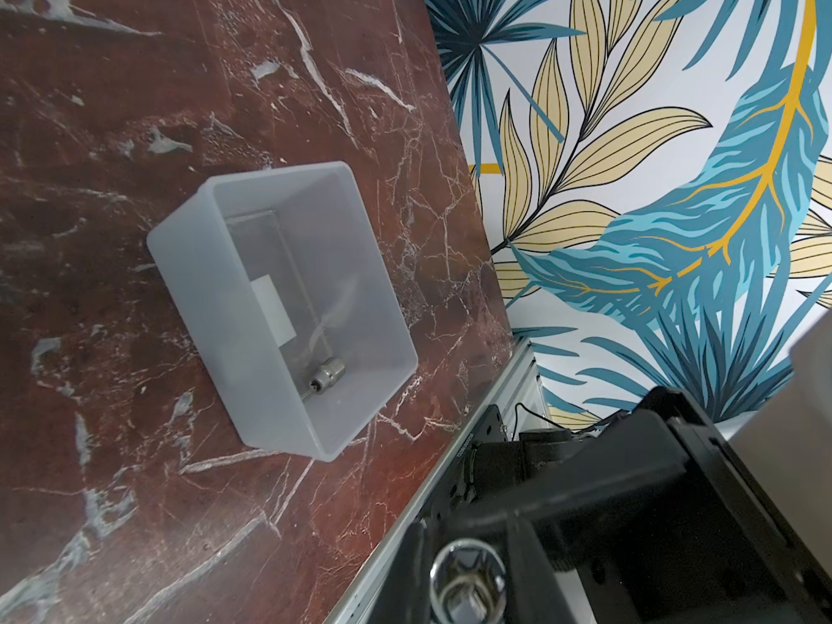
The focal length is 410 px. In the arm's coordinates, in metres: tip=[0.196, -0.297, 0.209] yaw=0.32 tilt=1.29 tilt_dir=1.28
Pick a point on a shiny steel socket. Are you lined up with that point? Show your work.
Shiny steel socket: pixel (465, 583)
Where the gripper would land, going straight down: (59, 526)
Error right in the picture ≈ -0.020 m (measured in the arm's xy plane; from this camera angle, the point appears right of the landing spot)
Error up in the picture ≈ -0.006 m
Picture right, in the arm's axes = (cos(yaw), sin(yaw)) = (cos(0.32), sin(0.32)) = (0.949, 0.315)
Picture up, in the arm's axes = (-sin(yaw), cos(yaw)) = (-0.315, 0.949)
Move = error right × picture right + error up × picture up = -0.020 × (0.949, 0.315) + (-0.006) × (-0.315, 0.949) = (-0.017, -0.012) m
New position = tip + move = (0.196, -0.297) + (-0.017, -0.012) = (0.179, -0.309) m
Distance to move = √((-0.017)² + (-0.012)²) = 0.021 m
Lined up (within 0.02 m)? 0.021 ≥ 0.02, so no
